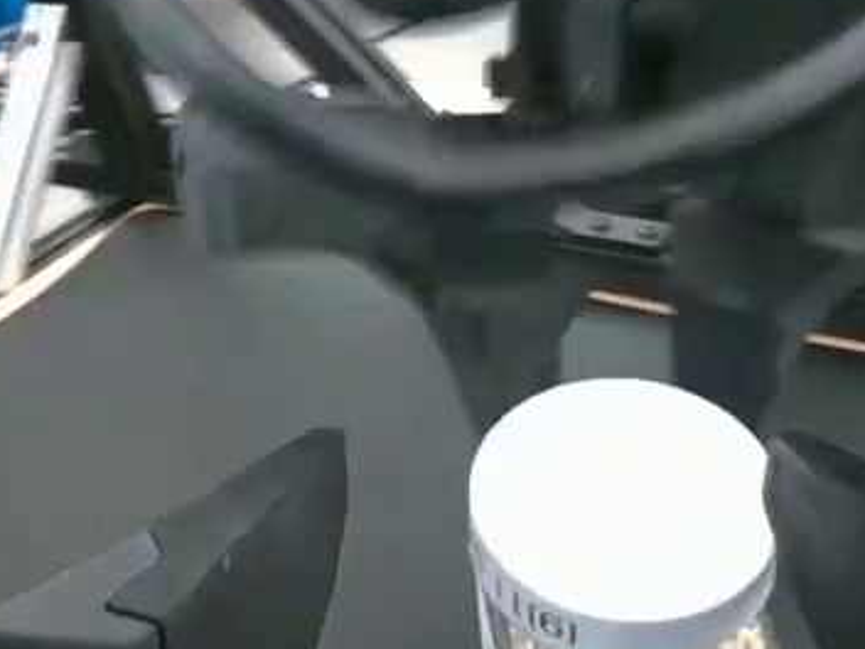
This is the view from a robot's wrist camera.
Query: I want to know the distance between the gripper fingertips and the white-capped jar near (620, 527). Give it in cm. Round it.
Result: Approximately 1 cm
